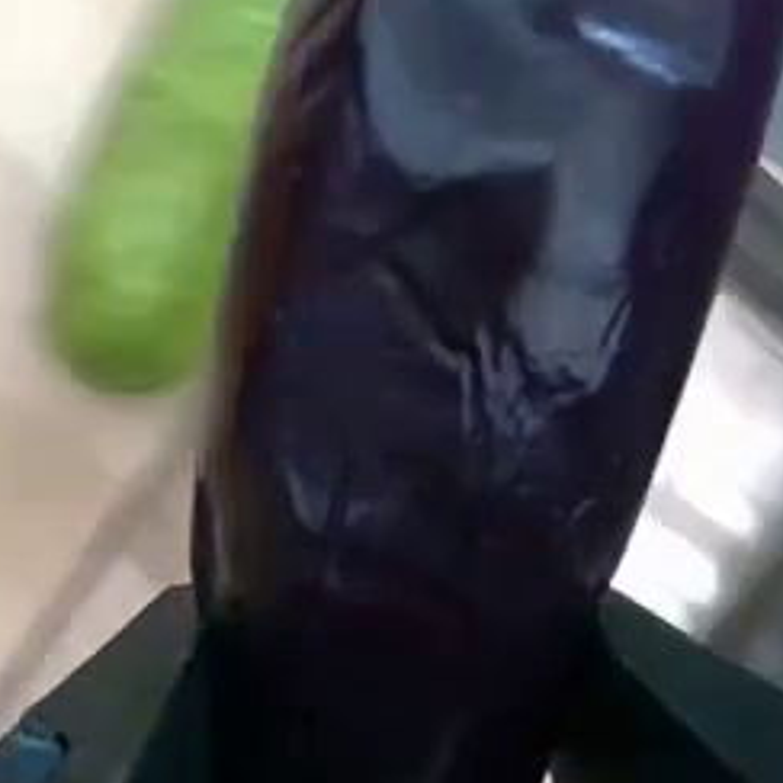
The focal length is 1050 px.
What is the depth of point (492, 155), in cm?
7.8
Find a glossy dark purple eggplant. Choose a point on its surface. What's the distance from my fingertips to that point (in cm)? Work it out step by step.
Where the fingertips would meet: at (373, 640), depth: about 10.9 cm
Glossy dark purple eggplant: at (527, 59), depth: about 7.8 cm
Ahead = object depth - fingertip depth = 7.8 - 10.9 = -3.1 cm
Right of the fingertips: about 0.9 cm
Down from the fingertips: about -4.8 cm
Total distance = sqrt(ahead^2 + right^2 + down^2) = sqrt((-3.1)^2 + 0.9^2 + (-4.8)^2) = 5.8 cm
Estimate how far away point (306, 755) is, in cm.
9.1
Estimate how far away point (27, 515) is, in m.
0.282
